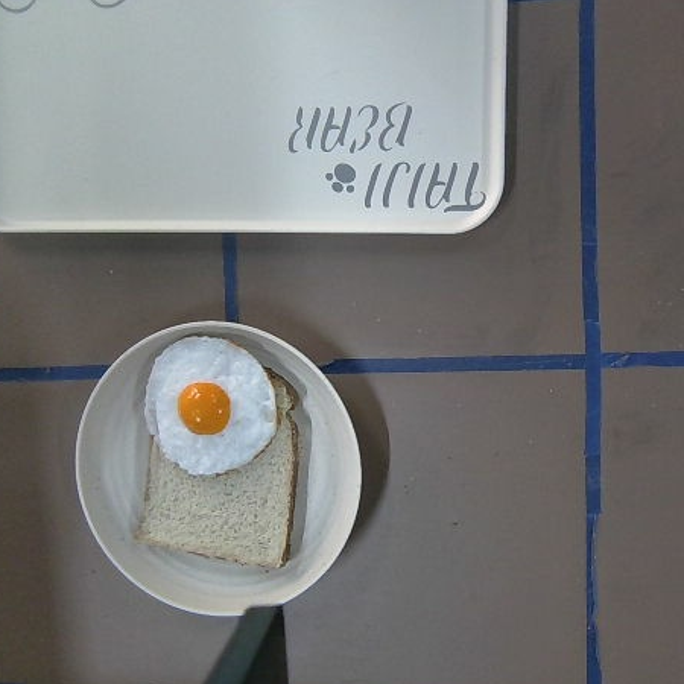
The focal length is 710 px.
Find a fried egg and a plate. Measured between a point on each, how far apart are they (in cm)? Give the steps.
Fried egg: pixel (209, 400), depth ≈ 45.8 cm
Plate: pixel (192, 582), depth ≈ 48.5 cm
Difference in the image plane ≈ 12.8 cm
Depth difference = 48.5 − 45.8 = 2.7 cm
Distance = √(difference in the image plane² + depth difference²) = √(12.8² + 2.7²) = 13.1 cm
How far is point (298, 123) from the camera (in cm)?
47.1
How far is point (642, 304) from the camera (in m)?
0.455
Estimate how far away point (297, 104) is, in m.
0.470
